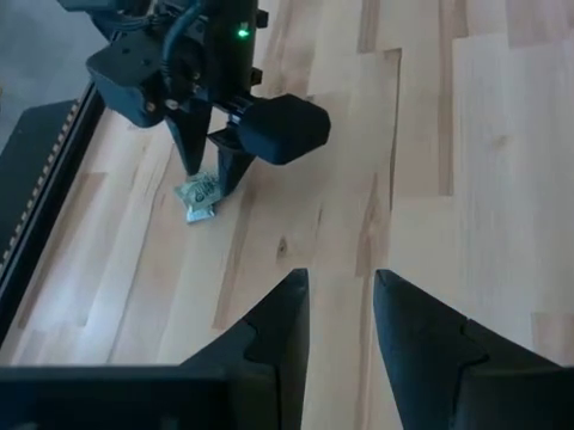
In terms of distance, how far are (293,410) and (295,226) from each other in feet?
0.772

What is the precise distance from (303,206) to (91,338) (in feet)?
0.709

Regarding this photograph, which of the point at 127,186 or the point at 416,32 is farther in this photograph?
the point at 127,186

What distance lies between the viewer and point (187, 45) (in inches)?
9.64

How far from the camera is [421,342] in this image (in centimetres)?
7.1

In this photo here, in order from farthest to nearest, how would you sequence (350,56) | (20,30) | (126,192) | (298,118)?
(20,30) → (126,192) → (350,56) → (298,118)

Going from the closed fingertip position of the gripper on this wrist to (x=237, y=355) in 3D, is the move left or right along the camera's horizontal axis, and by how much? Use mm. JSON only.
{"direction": "left", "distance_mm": 24}

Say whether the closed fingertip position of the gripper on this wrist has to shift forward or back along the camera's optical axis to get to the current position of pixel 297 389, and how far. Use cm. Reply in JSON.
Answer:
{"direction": "back", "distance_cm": 2.9}

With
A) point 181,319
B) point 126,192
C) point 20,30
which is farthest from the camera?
point 20,30

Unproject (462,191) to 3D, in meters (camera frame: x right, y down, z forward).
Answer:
(0.125, -0.017, 0.270)

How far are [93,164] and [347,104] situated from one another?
0.292 m

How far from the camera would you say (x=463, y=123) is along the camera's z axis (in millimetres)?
293

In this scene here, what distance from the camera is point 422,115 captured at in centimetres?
31.0

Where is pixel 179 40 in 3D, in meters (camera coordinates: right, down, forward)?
(-0.065, -0.107, 0.240)

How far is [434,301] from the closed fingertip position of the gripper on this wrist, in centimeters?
3.1

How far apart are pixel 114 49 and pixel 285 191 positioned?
15.8cm

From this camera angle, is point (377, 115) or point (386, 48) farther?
point (386, 48)

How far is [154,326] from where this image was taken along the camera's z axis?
32.1 cm

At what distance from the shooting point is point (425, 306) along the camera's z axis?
79mm

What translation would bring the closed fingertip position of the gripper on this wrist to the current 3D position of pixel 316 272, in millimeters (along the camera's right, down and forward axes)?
(6, 23, 177)

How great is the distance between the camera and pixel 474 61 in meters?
0.313

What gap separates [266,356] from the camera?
61 mm

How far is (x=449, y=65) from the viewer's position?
0.321 meters

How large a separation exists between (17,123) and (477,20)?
8.372ft

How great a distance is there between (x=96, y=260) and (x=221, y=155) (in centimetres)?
17.7

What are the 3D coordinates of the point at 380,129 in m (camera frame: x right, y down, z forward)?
(0.078, -0.071, 0.319)

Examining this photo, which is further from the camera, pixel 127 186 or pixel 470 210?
pixel 127 186
